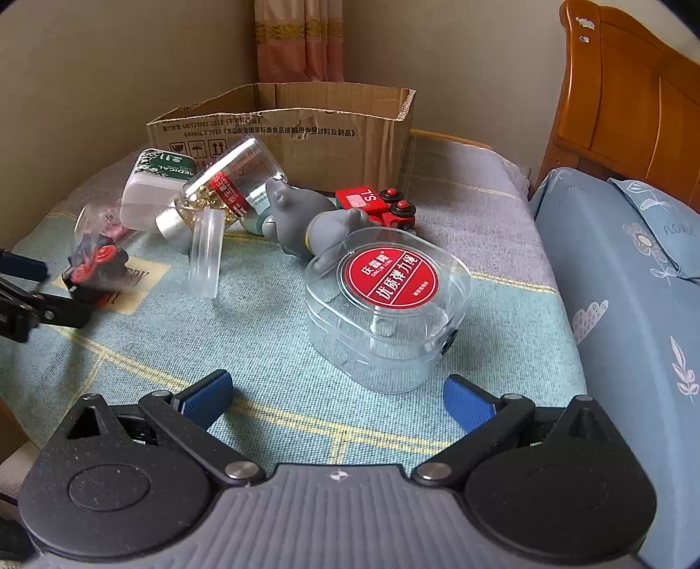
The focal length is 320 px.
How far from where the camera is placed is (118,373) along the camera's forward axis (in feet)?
0.50

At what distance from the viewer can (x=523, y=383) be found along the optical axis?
154mm

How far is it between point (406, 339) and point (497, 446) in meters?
0.07

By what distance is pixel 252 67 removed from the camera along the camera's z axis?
0.74 meters

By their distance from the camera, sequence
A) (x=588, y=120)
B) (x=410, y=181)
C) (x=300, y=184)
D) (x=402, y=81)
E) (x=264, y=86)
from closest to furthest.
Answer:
(x=300, y=184)
(x=410, y=181)
(x=264, y=86)
(x=588, y=120)
(x=402, y=81)

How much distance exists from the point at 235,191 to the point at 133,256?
109mm

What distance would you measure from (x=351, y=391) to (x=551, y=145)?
40.86 inches

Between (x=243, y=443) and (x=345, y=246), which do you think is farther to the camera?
(x=345, y=246)

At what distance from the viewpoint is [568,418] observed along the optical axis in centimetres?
6.8

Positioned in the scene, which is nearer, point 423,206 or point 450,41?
point 423,206

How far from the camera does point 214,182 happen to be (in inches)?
7.63

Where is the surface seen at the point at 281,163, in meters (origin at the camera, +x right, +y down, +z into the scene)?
(-0.050, -0.121, 0.268)

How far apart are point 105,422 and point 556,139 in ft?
3.58

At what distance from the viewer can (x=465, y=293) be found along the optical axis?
147 mm

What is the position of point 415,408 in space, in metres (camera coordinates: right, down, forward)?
(0.037, 0.051, 0.147)

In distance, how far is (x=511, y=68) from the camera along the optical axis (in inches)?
29.61

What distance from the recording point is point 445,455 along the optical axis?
0.06 metres

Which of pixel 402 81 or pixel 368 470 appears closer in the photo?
pixel 368 470

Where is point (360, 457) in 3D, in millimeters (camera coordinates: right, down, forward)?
(9, 68, 130)

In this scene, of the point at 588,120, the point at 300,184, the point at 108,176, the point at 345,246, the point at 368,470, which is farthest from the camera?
the point at 588,120

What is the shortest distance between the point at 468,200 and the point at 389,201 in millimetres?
113

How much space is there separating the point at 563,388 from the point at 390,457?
109 millimetres

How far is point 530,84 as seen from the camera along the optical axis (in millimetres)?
764
